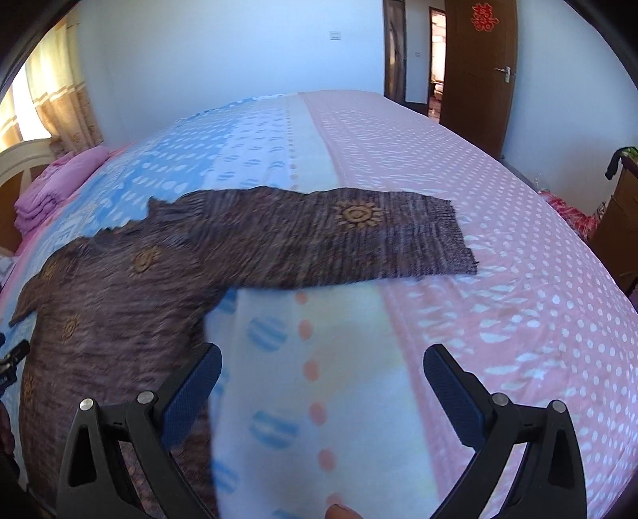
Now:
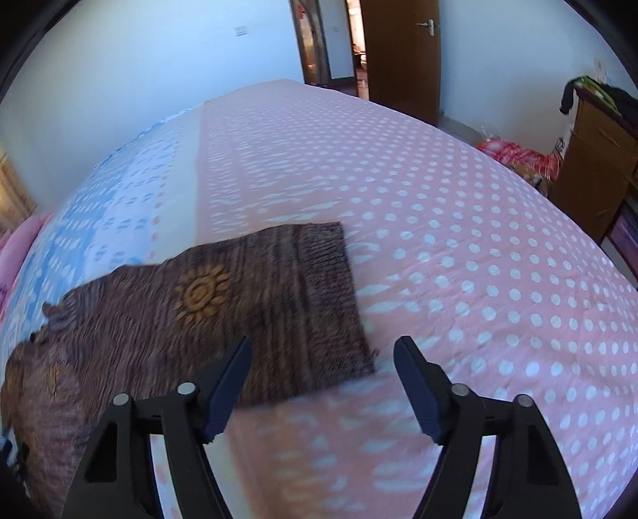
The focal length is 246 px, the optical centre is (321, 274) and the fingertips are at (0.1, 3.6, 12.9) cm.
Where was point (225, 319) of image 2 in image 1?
[386, 228]
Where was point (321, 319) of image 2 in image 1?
[447, 240]
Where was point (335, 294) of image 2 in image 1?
[452, 232]
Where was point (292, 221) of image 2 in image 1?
[419, 193]
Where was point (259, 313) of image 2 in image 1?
[411, 229]
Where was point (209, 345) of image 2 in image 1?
[374, 240]
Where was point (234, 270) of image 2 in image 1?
[383, 207]
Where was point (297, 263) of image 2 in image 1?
[427, 213]
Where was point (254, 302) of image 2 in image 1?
[406, 223]
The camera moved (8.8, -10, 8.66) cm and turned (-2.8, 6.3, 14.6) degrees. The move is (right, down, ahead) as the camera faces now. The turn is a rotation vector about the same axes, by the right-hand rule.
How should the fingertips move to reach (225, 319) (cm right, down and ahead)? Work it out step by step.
Match in image 1: (386, 228)
Lens distortion: small
With the camera's turn undone = (386, 228) rotated by (2.8, -6.3, -14.6) degrees = (344, 205)
Parallax in x = 344 - 225 = 119 px
Pixels from centre = 344 - 321 = 23 px
Depth = (focal length * move right - pixels from centre * move ahead) / parallax = (246 * 8.8 - 23 * 8.66) / 119 = (2164.8 - 199.18) / 119 = 1965.62 / 119 = 16.5 cm
Right of the camera ~ -6.9 cm
Down from the camera ~ 3.2 cm
Offset = (right, down, depth) - fingertips = (-6.9, 3.2, 16.5) - (0.1, 3.6, 12.9) = (-7.0, -0.4, 3.6) cm
Would closing now pinch that exact spot? no
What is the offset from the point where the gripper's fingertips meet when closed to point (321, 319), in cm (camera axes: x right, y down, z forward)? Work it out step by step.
Match in image 1: (447, 240)
Lens distortion: too large to triangulate
Estimated depth ~ 14.7 cm
Right of the camera = (x - centre x) * depth / focal length = (321 - 321) * 14.7 / 246 = 0.0 cm
Down from the camera = (y - centre y) * depth / focal length = (319 - 274) * 14.7 / 246 = 2.7 cm
Offset = (right, down, depth) - fingertips = (0.0, 2.7, 14.7) - (0.1, 3.6, 12.9) = (-0.1, -0.9, 1.8) cm
Would closing now pinch that exact spot? no
